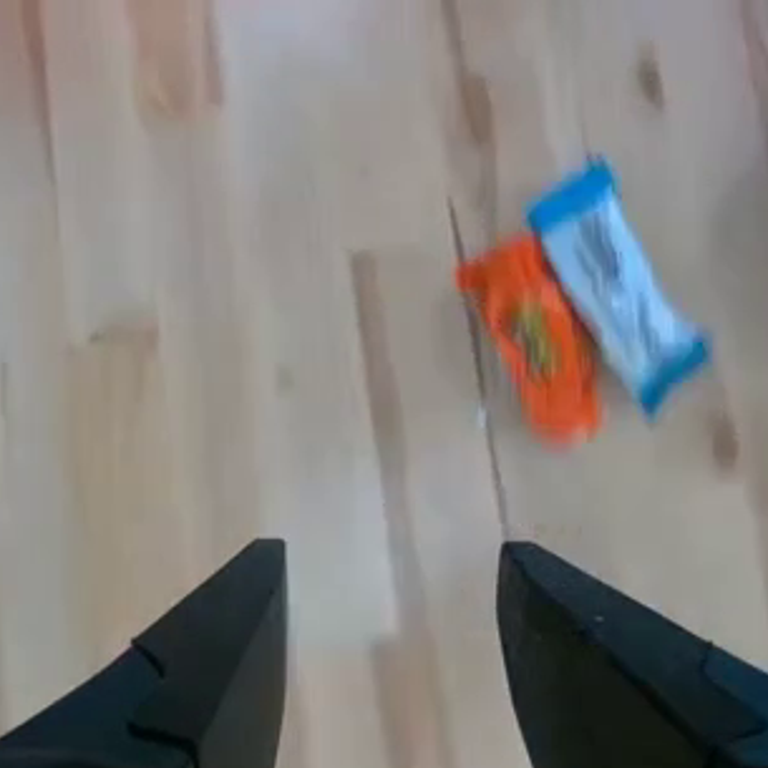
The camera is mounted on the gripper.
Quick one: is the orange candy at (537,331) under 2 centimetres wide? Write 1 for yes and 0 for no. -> 0
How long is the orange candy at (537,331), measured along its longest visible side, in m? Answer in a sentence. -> The estimated length of the orange candy at (537,331) is 0.078 metres.
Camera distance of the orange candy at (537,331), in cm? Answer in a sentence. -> Along the camera's viewing axis, the orange candy at (537,331) is 29.9 centimetres out.
